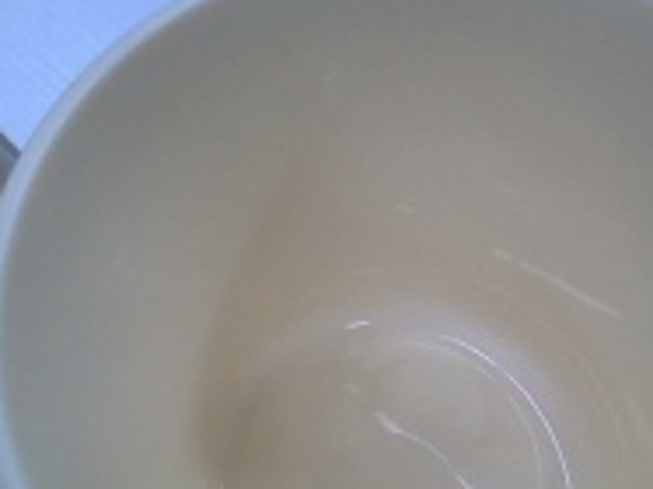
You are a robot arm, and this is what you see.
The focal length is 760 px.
The distance from pixel (396, 291) to the empty cup seen at (466, 333) is 1.4cm.
From the look of it, pixel (406, 1) is 9.1cm from the camera.
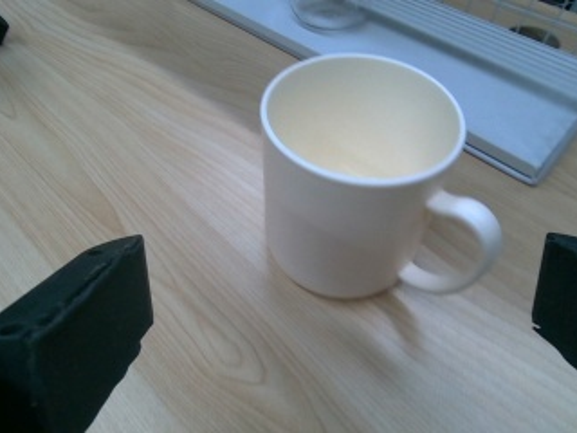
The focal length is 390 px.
The distance from pixel (516, 204) to pixel (87, 123) is 29.8cm.
From the look of it, pixel (327, 165) is 21.7cm from the camera.
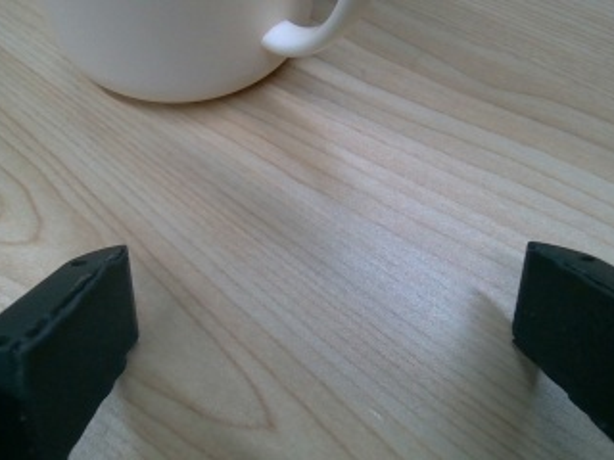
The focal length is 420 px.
The distance from the mug seen at (171, 48) to pixel (524, 177) is 10.4cm.
From the look of it, the mug seen at (171, 48) is 10.7cm from the camera.
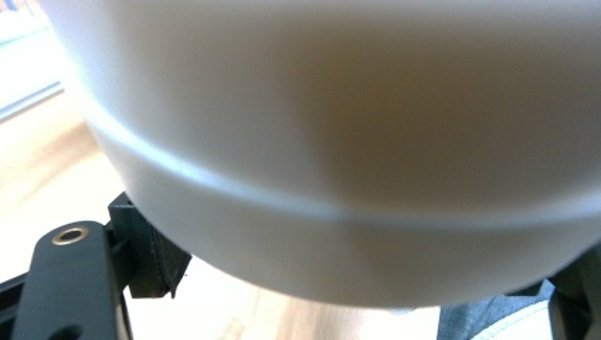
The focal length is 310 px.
The distance from pixel (54, 102) to pixel (243, 326) is 24.4cm.
From the look of it, pixel (54, 102) is 25.3cm from the camera.
